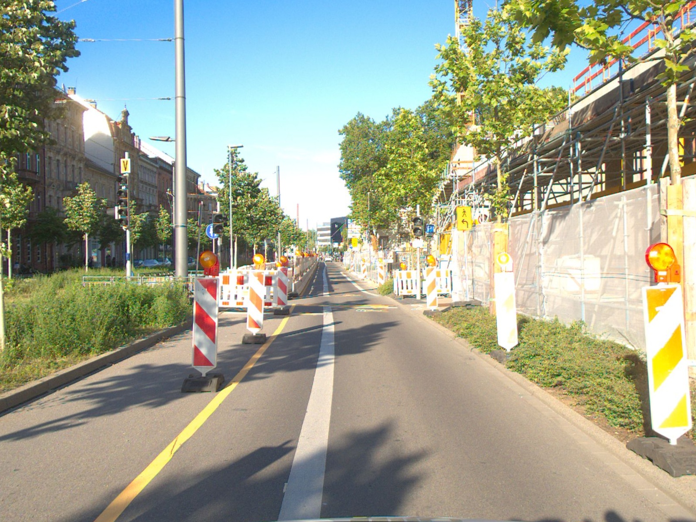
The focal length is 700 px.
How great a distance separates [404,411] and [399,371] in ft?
8.27

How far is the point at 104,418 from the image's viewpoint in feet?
22.3

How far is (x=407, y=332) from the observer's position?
15201 millimetres

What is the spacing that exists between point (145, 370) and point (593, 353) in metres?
5.93

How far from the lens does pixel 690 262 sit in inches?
281

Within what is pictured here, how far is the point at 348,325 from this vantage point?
16.3 metres

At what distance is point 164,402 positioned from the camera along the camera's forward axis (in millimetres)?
7991

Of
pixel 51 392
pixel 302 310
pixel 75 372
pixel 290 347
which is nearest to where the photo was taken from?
pixel 51 392

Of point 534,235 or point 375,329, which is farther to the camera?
point 375,329

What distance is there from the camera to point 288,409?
7170 mm

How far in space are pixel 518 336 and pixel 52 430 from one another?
668 centimetres

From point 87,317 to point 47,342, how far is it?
92 cm

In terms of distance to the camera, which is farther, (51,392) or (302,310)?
(302,310)

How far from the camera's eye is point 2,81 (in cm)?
965

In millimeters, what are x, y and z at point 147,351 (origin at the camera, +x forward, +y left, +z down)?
(11618, 3288, 1413)

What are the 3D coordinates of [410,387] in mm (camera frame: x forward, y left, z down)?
(8440, -750, 1447)

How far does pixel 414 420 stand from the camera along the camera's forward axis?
6.69m

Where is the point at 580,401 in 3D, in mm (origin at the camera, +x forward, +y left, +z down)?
(7350, -2449, 1416)

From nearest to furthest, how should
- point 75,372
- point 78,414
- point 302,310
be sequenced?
point 78,414, point 75,372, point 302,310

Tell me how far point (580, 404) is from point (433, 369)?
2799 mm

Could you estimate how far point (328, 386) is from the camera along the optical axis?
8512mm

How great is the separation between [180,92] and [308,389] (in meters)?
13.4

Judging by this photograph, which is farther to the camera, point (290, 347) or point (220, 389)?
point (290, 347)
